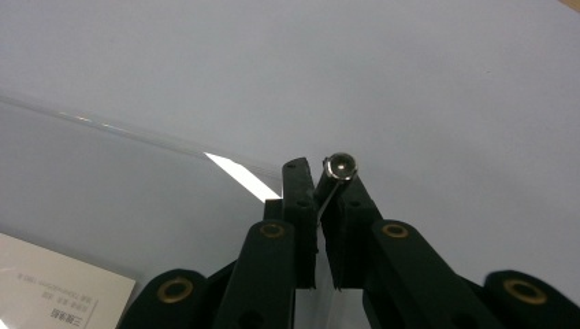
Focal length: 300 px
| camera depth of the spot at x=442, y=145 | 13 cm |
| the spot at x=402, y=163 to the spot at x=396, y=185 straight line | 1 cm |
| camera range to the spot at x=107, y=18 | 15 cm |
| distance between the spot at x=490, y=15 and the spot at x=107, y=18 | 20 cm |
